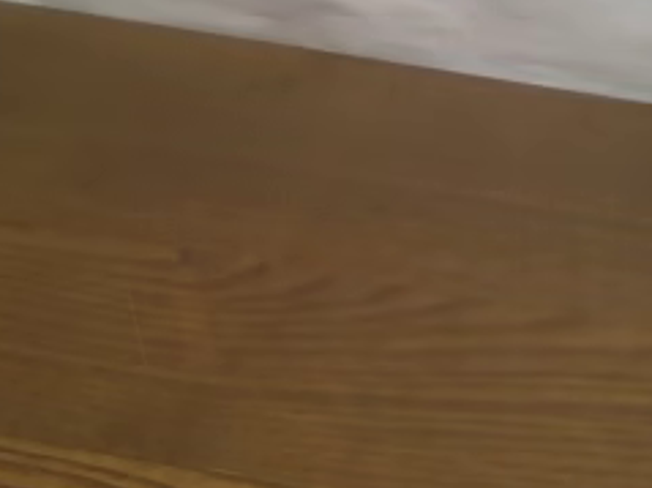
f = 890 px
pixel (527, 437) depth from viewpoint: 35.0 centimetres
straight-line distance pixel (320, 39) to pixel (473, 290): 27.1 centimetres
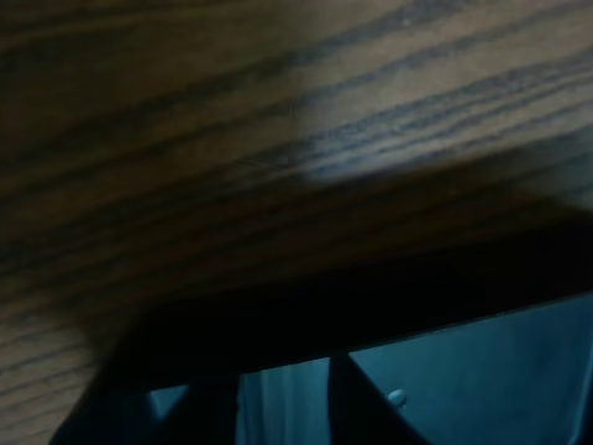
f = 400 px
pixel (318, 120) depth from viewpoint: 10.6 centimetres
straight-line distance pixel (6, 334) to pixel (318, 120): 10.5 centimetres
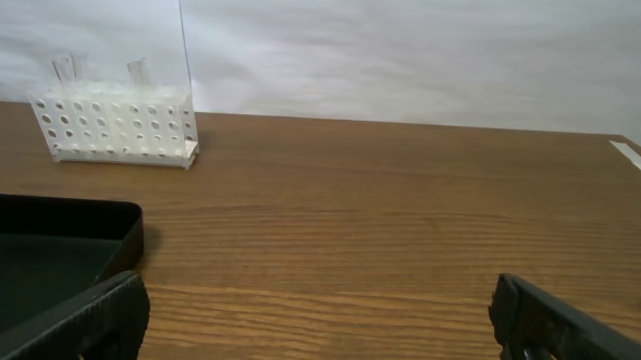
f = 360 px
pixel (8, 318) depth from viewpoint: 26.6 centimetres
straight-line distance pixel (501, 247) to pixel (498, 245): 0.4 centimetres
